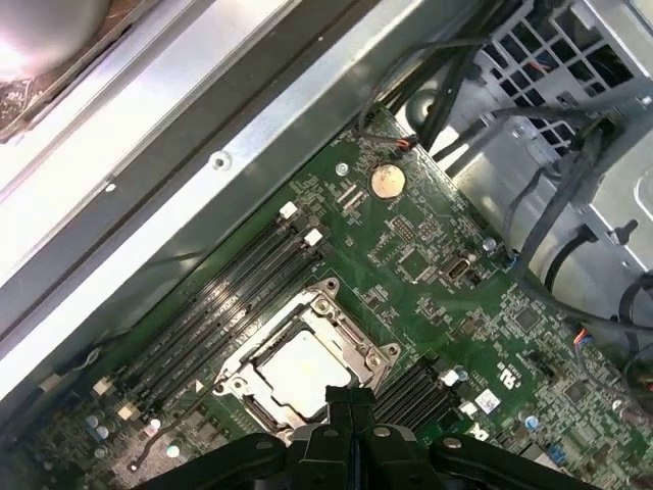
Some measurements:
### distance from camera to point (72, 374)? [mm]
223 mm

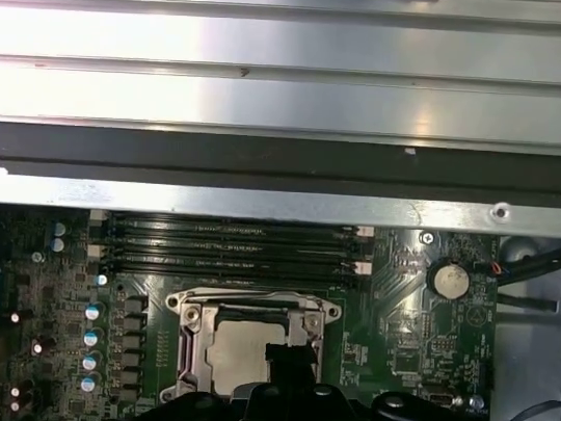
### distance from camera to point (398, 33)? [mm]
272 mm

